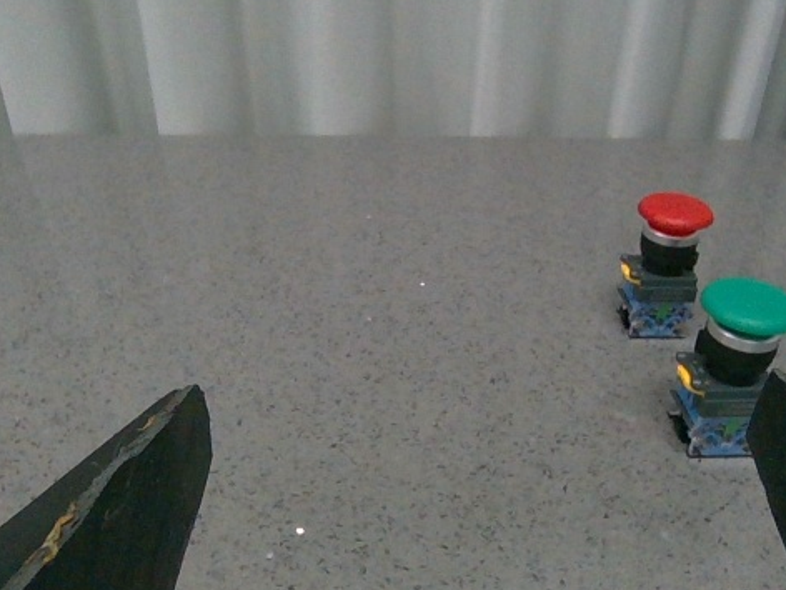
[request] Determine the left-right offset of the green-capped button at x=748, y=305 from the fingertips. [millimeters]
[reply] right by 128 millimeters
[request] Looking down the gripper's axis, how far ahead of the tips is the green-capped button at x=748, y=305 in millimeters?
[reply] 144 millimeters
